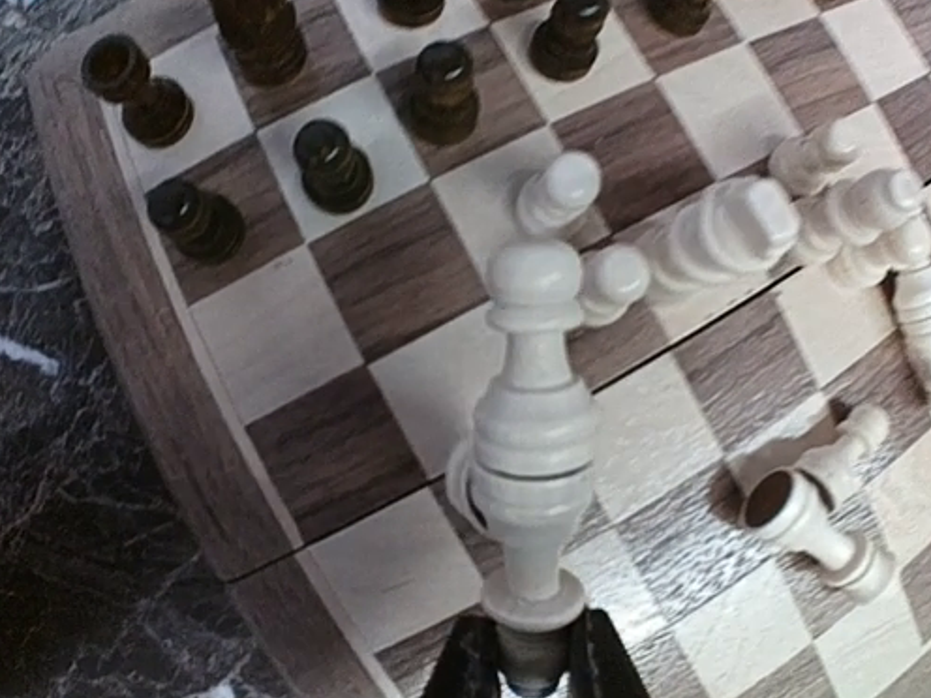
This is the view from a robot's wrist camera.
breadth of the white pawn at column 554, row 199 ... 1.2 cm
